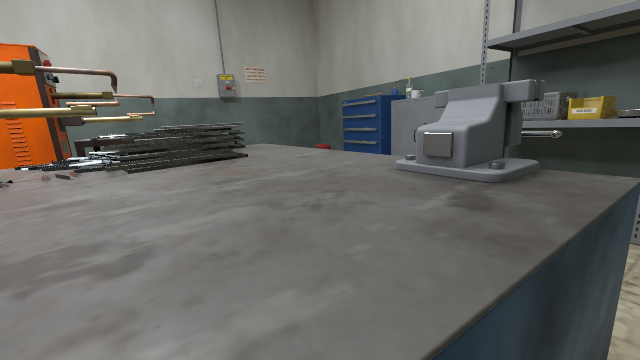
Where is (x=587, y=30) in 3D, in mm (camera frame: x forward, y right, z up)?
(1738, 1702, 951)

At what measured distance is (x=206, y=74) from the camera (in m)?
3.745

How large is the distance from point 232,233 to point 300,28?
480.5 centimetres

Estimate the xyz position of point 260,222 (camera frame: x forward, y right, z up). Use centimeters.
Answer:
(24.9, -5.4, -3.9)

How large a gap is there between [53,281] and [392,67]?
3520mm

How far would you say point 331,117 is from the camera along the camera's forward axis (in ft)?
14.640

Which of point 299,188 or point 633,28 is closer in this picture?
point 299,188

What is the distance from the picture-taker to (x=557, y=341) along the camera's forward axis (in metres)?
0.208

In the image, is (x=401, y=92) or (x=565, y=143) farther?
(x=401, y=92)

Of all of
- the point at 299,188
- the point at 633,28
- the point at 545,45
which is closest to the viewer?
the point at 299,188

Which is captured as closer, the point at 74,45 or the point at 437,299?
the point at 437,299

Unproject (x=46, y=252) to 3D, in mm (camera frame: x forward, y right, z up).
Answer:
(212, -212, -56)

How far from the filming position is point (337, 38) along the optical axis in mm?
4014

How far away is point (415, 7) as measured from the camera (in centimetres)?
285.2

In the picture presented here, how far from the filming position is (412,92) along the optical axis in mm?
2584

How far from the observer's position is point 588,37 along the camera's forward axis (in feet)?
5.930

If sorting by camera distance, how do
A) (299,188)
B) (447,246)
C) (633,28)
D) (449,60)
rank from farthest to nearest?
1. (449,60)
2. (633,28)
3. (299,188)
4. (447,246)

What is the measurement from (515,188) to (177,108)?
13.271 feet

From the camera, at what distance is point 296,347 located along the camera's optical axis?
10.9 centimetres

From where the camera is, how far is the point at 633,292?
1100 millimetres

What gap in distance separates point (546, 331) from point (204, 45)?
4.335 metres

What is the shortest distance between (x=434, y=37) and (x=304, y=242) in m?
3.139

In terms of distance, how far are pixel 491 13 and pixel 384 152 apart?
148.5cm
